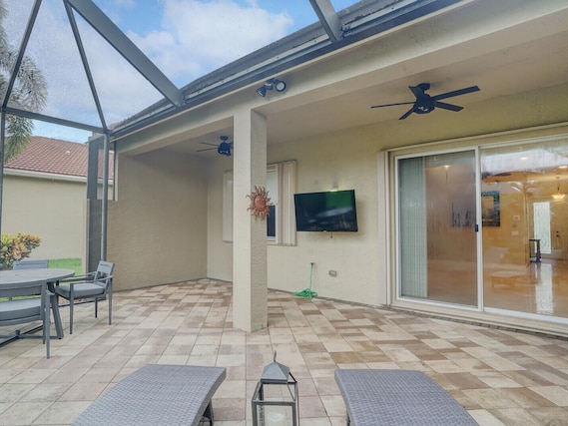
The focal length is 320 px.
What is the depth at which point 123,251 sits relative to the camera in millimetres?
6494

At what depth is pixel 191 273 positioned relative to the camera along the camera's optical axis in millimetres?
7748

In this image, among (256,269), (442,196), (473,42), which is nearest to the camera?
(473,42)

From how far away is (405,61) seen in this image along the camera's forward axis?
2979 mm

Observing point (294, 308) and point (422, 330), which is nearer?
point (422, 330)

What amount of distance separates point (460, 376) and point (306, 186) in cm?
415

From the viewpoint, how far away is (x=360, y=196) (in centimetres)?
565

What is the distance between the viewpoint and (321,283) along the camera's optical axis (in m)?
6.07

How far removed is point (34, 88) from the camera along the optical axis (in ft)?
14.9

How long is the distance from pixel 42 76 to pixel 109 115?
1188 mm

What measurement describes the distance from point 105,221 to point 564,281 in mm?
7486

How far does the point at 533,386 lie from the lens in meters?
2.74

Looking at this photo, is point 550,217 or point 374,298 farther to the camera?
point 374,298

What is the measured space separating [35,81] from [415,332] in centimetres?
628

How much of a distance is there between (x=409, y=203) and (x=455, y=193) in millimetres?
667

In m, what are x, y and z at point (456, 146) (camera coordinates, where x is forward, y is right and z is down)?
(4.84, 2.54, -0.98)

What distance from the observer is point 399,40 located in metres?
2.97

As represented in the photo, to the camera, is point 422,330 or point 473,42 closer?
point 473,42

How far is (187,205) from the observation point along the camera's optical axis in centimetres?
771

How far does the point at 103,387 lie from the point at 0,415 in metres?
0.65

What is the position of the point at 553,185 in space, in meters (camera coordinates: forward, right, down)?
(4.41, 3.56, -0.37)

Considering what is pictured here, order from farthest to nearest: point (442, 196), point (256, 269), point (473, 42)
point (442, 196) → point (256, 269) → point (473, 42)

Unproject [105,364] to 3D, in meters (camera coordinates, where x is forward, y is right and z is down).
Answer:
(3.03, -1.73, 1.47)
